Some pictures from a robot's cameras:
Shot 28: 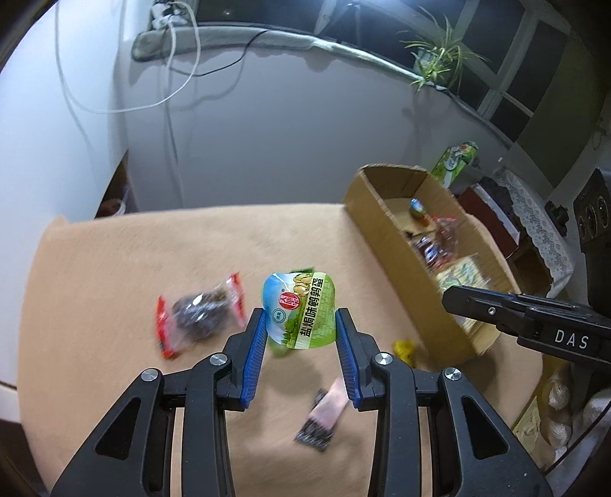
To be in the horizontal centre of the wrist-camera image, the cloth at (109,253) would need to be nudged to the right.
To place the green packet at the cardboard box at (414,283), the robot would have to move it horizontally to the right in the image.
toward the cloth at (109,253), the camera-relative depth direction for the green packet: farther
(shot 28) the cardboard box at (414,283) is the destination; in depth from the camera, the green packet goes farther
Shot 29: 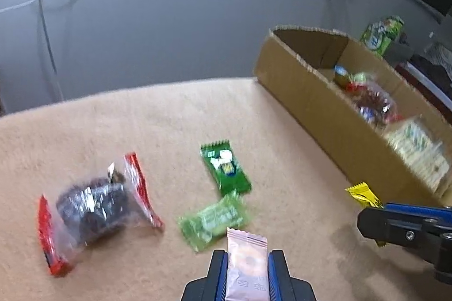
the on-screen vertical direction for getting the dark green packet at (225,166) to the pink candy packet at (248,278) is down
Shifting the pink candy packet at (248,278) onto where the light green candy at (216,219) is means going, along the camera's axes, 21 mm to the left, 17 mm up and 69 mm forward.
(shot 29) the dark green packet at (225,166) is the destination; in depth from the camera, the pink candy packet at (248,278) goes farther
